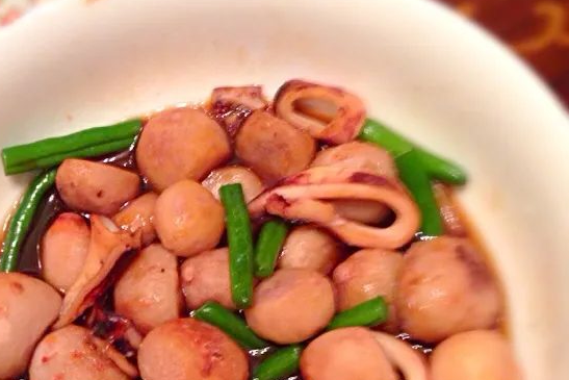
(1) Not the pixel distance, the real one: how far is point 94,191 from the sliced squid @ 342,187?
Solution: About 84 mm
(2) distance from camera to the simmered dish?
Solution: About 348 mm
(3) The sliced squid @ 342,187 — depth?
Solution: About 350 mm
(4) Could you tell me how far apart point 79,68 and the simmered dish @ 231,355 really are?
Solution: About 116 mm
